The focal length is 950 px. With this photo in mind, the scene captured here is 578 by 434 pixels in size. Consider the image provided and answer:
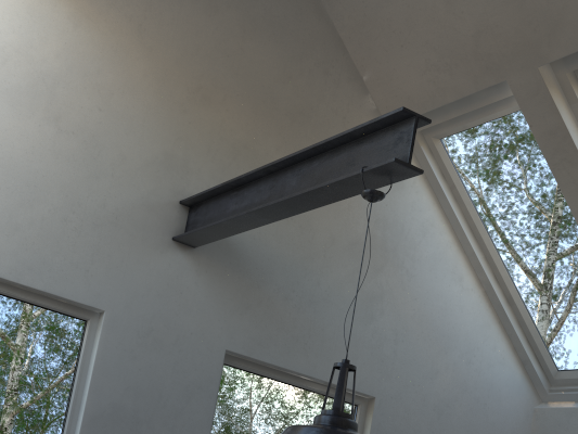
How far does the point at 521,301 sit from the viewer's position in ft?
19.4

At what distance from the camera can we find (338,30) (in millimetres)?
5630

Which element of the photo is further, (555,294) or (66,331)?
(555,294)

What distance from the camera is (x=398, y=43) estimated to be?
5.40 m

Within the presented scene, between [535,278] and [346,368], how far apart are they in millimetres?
2656

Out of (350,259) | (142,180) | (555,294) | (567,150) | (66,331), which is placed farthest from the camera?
(555,294)

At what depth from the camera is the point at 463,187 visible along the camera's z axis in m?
5.80

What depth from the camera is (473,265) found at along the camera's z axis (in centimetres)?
591

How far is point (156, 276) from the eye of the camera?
4.65m

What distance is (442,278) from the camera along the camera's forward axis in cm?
576

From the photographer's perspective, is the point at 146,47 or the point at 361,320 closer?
the point at 146,47

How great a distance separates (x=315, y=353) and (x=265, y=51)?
162cm

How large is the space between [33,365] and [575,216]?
2803mm

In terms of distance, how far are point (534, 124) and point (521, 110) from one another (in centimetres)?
9

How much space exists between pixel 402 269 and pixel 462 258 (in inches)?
18.1

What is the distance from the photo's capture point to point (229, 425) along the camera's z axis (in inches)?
190

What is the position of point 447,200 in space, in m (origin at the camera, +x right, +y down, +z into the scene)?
(0.88, -0.08, 5.81)

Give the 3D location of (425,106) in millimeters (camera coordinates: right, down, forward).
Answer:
(711, -570, 5480)

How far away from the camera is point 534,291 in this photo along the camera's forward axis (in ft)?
19.1

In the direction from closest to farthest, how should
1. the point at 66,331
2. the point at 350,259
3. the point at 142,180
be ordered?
the point at 66,331 < the point at 142,180 < the point at 350,259

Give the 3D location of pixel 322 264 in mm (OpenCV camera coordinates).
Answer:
(177, 256, 5268)

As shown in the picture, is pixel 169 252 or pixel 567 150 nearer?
pixel 169 252

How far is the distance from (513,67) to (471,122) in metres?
0.55
